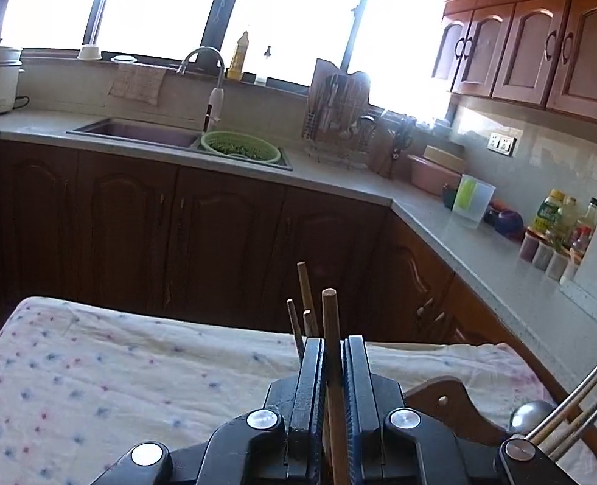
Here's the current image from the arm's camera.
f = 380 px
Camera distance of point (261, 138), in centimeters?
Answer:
165.2
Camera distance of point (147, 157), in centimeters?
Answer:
111.2
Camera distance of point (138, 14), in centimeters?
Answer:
153.3
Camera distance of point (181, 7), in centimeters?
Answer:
155.7
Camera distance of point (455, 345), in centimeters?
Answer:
56.5
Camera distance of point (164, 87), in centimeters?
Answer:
151.3
